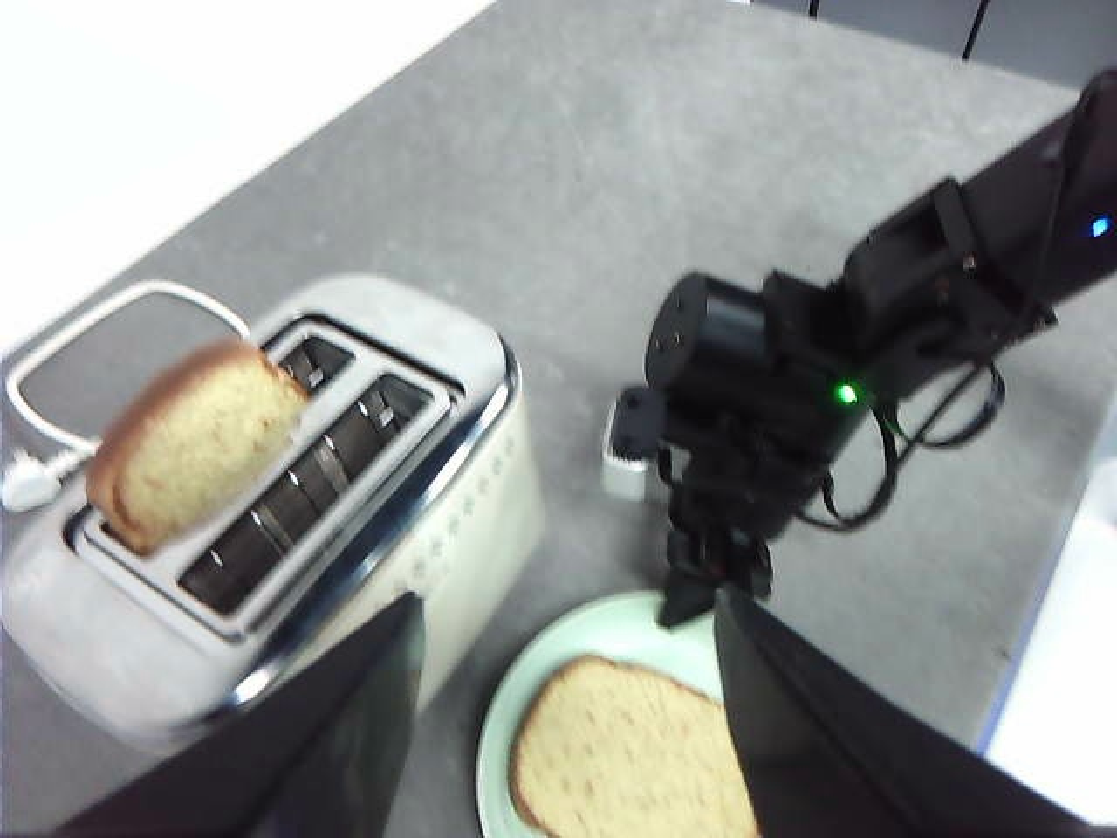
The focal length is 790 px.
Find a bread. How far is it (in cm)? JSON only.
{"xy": [206, 426], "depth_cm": 37.2}
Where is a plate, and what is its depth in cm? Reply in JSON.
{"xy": [615, 627], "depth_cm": 51.3}
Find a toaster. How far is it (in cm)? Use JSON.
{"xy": [402, 489], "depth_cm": 36.9}
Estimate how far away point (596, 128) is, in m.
0.841
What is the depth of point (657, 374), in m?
0.389
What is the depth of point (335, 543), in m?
0.354
